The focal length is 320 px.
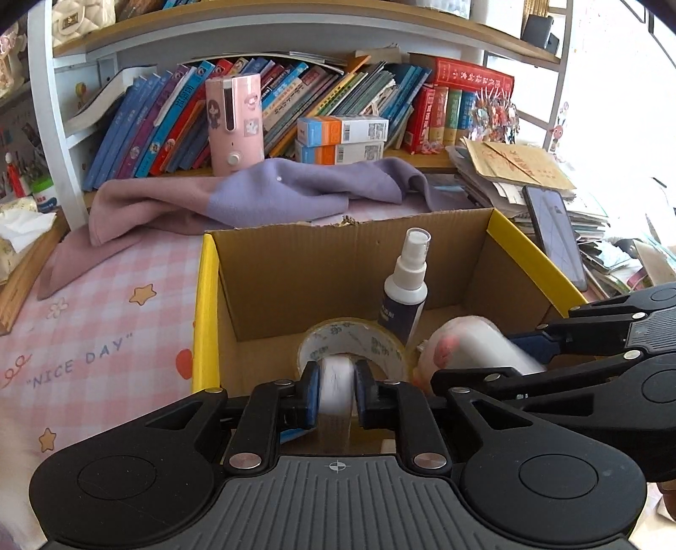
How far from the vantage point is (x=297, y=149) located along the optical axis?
0.487 m

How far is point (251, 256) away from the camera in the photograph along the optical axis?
0.719 ft

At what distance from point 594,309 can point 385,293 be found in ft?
0.478

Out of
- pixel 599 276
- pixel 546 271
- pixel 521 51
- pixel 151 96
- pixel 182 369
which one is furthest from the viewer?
pixel 521 51

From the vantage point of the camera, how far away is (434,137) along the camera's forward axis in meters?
0.583

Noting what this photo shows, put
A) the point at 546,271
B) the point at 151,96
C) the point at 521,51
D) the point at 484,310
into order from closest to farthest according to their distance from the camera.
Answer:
the point at 546,271 < the point at 484,310 < the point at 151,96 < the point at 521,51

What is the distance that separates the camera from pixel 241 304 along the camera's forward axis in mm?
247

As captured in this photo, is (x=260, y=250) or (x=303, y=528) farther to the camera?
(x=260, y=250)

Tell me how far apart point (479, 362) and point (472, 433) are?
12.2cm

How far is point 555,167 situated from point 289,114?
46.7cm

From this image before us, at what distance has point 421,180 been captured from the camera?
0.453 metres

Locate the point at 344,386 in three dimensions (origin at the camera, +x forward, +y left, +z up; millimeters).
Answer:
(113, -2, -35)

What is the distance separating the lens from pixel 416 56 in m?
0.516

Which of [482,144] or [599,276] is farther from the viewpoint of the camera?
[482,144]

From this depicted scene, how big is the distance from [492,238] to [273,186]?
0.274 metres

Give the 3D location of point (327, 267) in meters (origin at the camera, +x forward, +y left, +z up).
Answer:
(0.244, 0.010, 0.019)

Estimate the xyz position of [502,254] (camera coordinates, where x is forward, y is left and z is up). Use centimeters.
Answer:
(24.4, -13.9, 3.3)

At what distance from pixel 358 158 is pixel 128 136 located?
0.411m

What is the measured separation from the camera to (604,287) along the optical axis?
33.8cm

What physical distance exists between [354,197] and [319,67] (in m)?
0.244

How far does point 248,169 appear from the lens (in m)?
0.390

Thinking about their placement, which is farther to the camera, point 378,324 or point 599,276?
point 599,276

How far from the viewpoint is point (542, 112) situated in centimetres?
52.3
